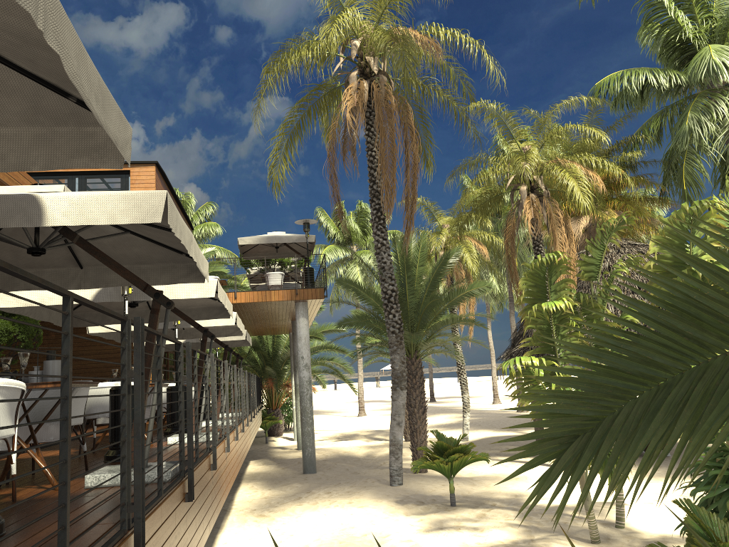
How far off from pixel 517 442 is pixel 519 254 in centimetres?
1481

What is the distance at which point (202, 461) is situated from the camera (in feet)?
18.8

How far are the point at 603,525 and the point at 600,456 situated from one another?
30.4 ft

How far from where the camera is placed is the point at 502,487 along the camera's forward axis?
1357cm

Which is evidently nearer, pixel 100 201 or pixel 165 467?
pixel 100 201

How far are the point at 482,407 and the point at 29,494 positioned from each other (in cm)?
4588

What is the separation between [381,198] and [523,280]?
6188 millimetres

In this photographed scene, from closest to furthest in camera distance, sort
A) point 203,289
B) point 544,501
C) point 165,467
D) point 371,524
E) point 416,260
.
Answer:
point 165,467 → point 203,289 → point 371,524 → point 544,501 → point 416,260

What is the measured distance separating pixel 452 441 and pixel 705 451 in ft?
22.7

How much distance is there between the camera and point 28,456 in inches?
292

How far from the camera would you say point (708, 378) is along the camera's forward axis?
1178 millimetres

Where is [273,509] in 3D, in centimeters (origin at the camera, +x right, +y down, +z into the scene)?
(-181, 491, 1250)

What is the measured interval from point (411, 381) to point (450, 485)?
4.71 meters

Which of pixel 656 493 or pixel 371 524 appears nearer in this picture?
pixel 371 524

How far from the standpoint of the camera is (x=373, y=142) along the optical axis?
51.3 feet

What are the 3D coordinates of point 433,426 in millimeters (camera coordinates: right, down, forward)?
(3577, 8492, 32532)

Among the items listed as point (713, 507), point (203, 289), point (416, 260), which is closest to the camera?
point (713, 507)

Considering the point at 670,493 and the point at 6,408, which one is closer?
the point at 6,408

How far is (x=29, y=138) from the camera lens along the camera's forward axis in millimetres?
2942

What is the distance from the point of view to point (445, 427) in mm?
31041

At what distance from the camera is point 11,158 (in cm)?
291

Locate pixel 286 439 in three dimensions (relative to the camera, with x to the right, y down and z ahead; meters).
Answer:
(-3.59, 8.17, 29.05)

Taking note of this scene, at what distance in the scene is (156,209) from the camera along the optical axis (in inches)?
155
